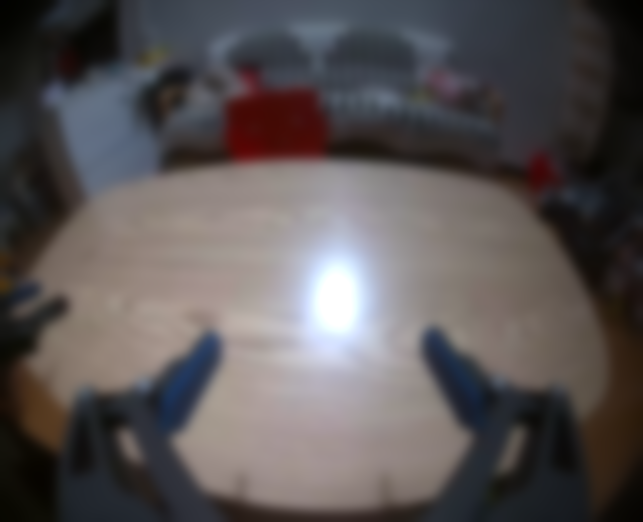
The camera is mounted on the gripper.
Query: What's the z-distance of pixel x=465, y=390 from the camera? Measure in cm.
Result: Approximately 6.7 cm.
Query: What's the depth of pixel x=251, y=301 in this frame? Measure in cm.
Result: That's 24.5 cm.
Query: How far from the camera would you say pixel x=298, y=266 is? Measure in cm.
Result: That's 27.9 cm.
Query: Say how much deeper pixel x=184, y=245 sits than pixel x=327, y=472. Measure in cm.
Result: Just about 17.2 cm.
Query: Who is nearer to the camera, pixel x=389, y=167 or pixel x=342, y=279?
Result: It's pixel x=342, y=279.
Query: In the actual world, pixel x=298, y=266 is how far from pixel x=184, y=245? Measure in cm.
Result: Looks like 17.2 cm.
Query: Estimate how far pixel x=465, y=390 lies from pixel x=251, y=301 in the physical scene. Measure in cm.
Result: Straight line: 21.7 cm.
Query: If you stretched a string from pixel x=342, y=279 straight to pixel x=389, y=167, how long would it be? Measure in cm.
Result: Around 31.0 cm, point to point.
